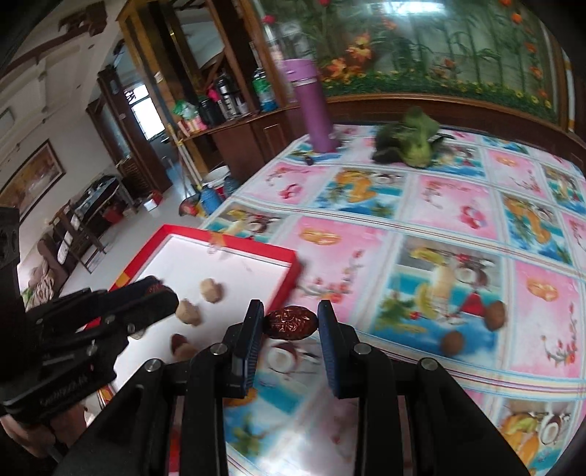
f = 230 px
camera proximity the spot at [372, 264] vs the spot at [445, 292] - the spot at [445, 292]
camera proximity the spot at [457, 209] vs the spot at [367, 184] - the spot at [457, 209]
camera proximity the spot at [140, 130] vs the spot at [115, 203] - the spot at [140, 130]
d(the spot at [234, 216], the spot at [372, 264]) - 9.3 inches
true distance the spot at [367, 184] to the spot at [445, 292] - 8.3 inches
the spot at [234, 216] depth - 14.3 inches
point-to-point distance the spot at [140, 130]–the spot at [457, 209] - 152.7 inches
